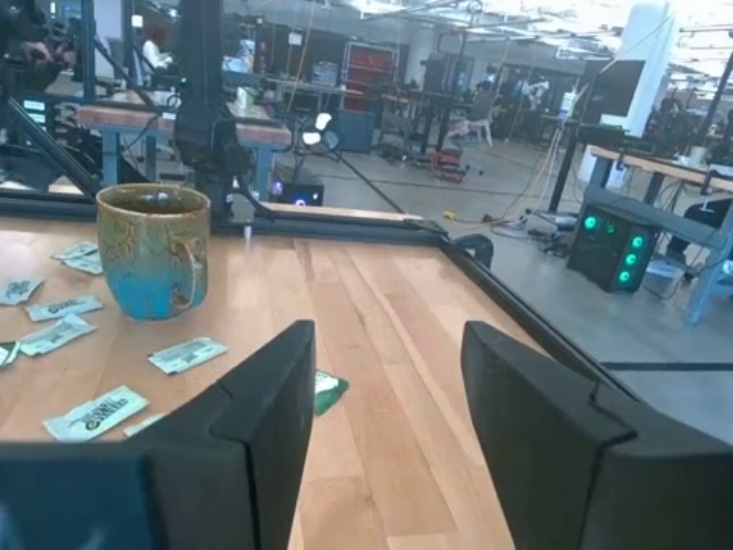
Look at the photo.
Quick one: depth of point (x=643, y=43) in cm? 362 cm
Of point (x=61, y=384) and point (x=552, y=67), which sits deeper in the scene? point (x=552, y=67)
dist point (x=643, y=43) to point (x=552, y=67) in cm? 125 cm
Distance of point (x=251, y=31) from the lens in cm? 421 cm
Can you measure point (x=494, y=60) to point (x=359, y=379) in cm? 504 cm
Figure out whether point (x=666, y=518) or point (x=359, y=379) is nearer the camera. point (x=666, y=518)
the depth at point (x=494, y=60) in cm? 482 cm
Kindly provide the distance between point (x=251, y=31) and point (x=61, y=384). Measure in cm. 450 cm
